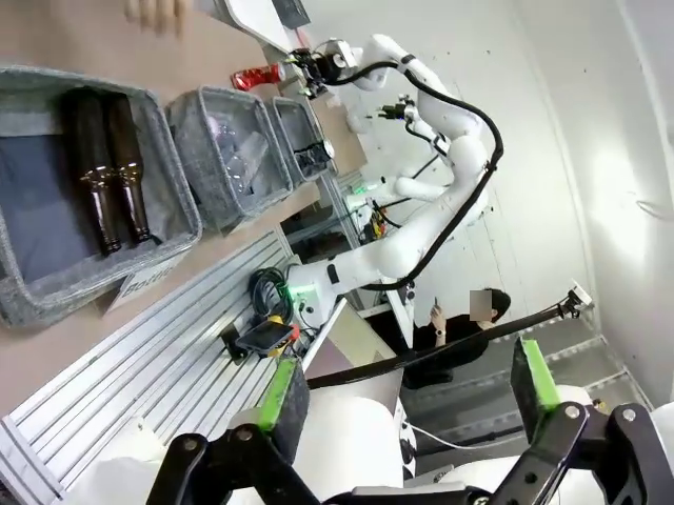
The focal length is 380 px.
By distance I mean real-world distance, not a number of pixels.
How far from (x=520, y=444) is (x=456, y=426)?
660mm

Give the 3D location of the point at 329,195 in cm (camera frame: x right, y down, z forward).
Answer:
(-4.9, -35.8, 214.3)

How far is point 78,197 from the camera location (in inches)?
14.43

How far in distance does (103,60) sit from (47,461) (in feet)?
1.849

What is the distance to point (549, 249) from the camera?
130.16 inches

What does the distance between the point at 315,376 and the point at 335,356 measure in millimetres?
147

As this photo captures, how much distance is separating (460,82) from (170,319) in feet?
10.681

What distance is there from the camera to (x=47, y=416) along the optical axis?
352mm

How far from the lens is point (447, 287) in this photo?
3.655 m

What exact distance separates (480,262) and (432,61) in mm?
1935

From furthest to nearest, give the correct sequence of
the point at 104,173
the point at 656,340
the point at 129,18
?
1. the point at 656,340
2. the point at 129,18
3. the point at 104,173

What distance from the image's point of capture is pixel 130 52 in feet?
1.662

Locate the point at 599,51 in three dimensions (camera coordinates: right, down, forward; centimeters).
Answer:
(190.9, -151.2, 200.9)

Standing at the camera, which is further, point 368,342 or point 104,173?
point 368,342

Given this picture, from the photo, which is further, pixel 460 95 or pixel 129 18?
pixel 460 95

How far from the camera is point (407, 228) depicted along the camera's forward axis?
3.220 feet

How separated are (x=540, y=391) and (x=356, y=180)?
2.605m

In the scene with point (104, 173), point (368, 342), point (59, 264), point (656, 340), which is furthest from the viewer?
point (656, 340)

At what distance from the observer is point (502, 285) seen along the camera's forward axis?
352.5 centimetres

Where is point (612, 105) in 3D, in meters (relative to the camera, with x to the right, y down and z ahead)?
(2.010, -1.118, 2.118)

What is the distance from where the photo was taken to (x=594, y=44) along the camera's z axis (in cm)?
203.9

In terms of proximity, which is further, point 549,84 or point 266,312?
point 549,84

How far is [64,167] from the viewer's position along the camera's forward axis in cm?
35.2
